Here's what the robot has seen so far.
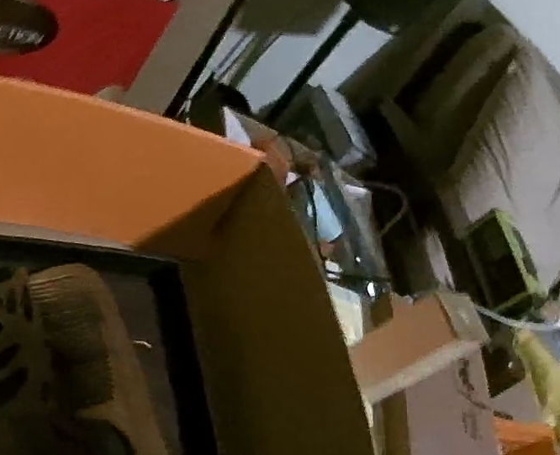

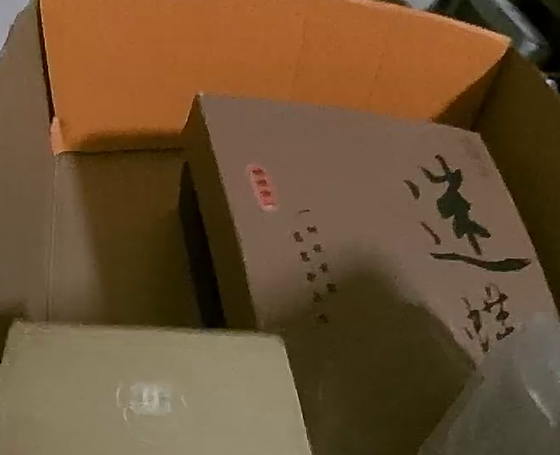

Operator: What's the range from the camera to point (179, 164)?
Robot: 259mm
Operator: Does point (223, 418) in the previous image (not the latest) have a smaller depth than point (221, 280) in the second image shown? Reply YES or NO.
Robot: NO
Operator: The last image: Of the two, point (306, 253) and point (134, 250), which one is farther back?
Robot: point (134, 250)
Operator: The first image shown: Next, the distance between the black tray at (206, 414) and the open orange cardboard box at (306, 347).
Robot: 60mm
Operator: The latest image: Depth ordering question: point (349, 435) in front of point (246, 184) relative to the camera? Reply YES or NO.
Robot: YES
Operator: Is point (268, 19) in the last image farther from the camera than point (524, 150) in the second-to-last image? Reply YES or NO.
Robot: NO
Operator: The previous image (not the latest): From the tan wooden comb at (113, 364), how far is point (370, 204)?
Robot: 746mm
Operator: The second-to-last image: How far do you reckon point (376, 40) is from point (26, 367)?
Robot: 1108mm
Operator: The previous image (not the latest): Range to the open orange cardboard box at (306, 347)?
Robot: 252mm
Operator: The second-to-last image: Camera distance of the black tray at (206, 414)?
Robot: 241mm
